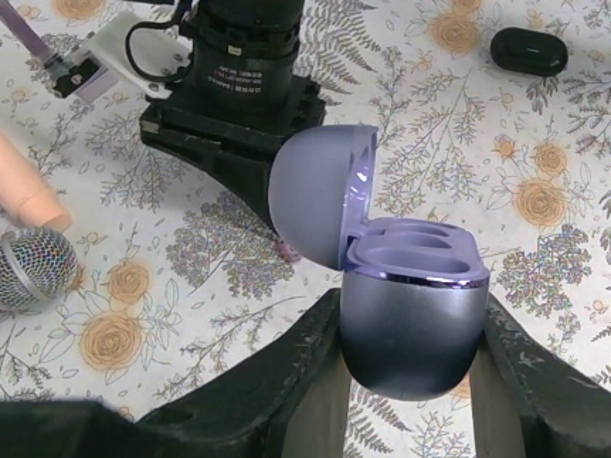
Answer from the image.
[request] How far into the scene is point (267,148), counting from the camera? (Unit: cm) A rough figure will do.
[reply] 37
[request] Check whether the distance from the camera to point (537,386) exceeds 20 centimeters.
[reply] No
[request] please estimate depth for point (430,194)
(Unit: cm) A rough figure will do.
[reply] 46
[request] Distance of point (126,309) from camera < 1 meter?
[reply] Yes
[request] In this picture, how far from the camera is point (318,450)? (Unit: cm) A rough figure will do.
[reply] 9
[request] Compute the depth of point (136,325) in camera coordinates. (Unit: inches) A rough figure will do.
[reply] 17
